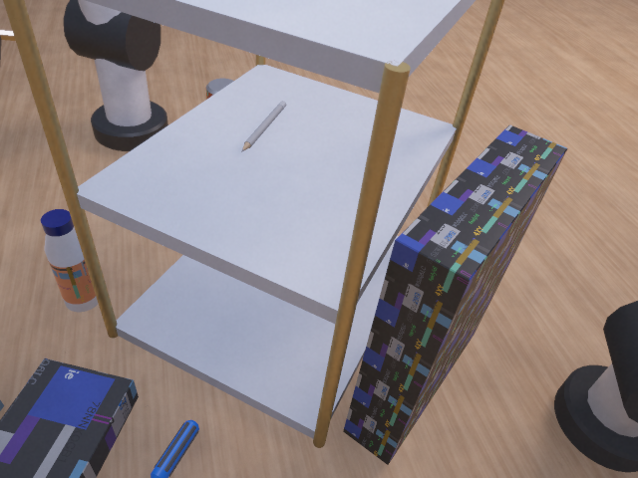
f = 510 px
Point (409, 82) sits 115.8 centimeters from the camera.
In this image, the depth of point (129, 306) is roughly 63.5 centimeters.
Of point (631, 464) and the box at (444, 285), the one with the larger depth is point (631, 464).
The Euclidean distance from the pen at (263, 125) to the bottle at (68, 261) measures 26.1 centimeters.
